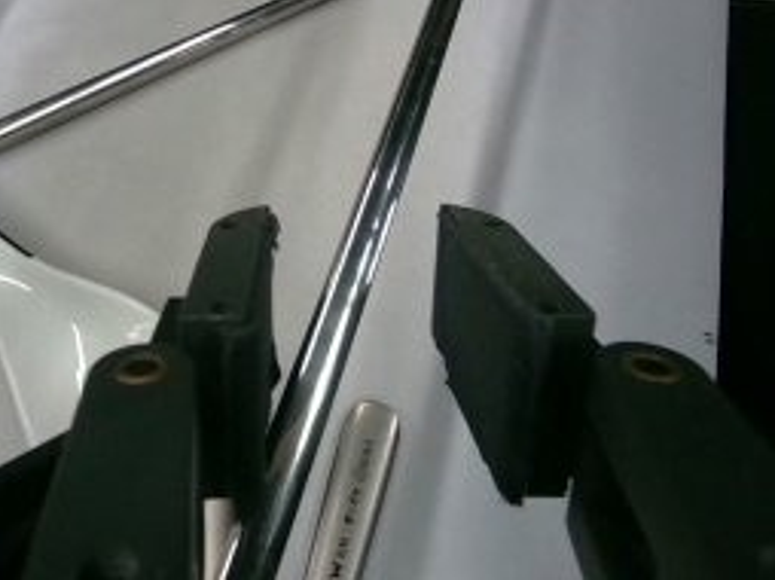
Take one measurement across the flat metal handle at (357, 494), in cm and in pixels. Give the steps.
Actual span ≈ 1.2 cm
Endpoints: (329, 487), (382, 501)
Apparent span = √((382 - 329)² + (501 - 487)²) = 55 px
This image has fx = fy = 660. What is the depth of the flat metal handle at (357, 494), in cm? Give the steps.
Depth = focal length · actual span / apparent span = 660 · 1.2 / 55 = 14.4 cm
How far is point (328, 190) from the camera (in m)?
0.179
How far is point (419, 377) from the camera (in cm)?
15.9
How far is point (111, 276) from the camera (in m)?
0.173
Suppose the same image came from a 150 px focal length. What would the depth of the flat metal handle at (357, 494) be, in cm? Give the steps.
Depth = focal length · actual span / apparent span = 150 · 1.2 / 55 = 3.3 cm
